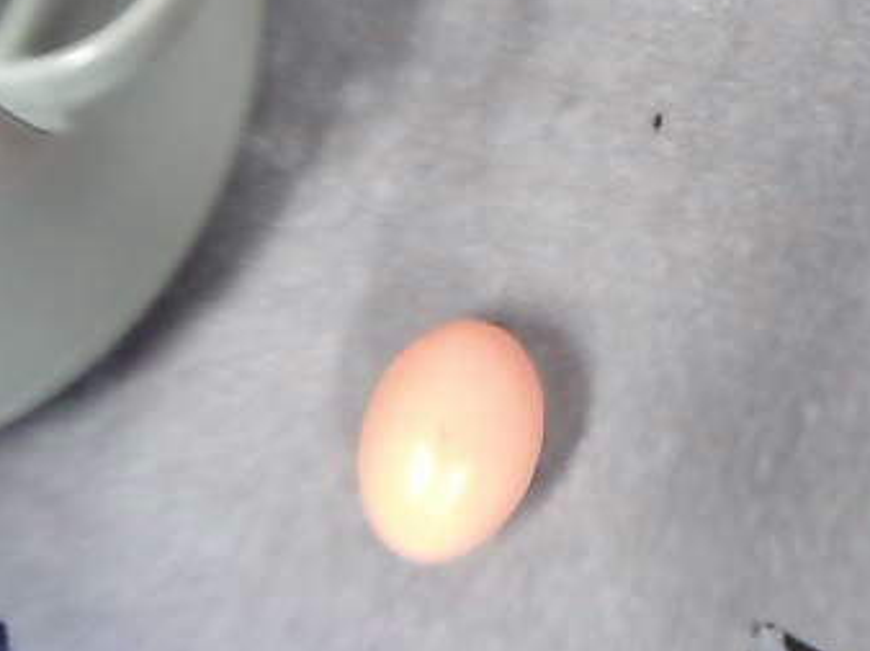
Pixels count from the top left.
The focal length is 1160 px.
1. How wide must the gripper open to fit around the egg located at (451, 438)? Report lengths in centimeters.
It's about 4.3 cm across.
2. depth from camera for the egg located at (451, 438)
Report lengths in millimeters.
267 mm from the camera.
